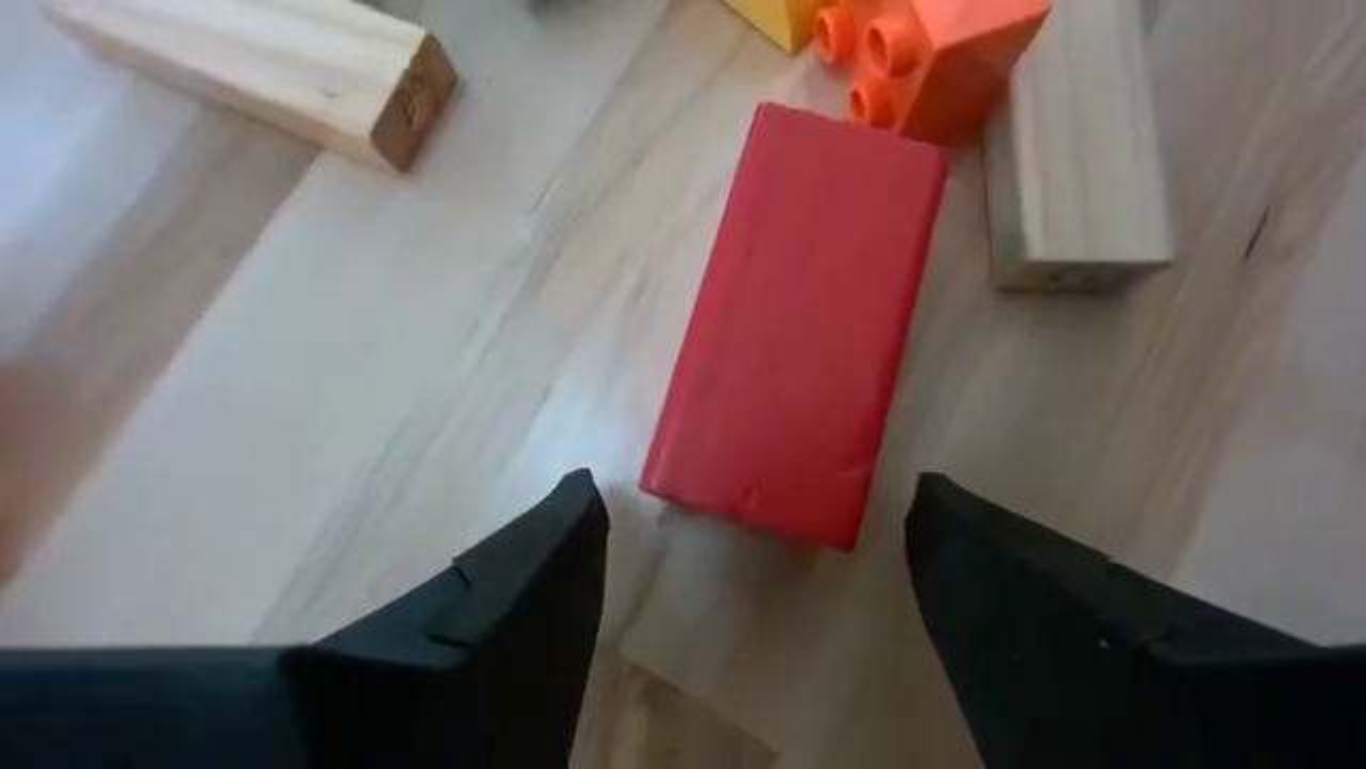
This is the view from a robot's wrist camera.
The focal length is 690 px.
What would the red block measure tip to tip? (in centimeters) 6 cm
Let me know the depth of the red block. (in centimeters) 10 cm
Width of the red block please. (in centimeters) 3 cm
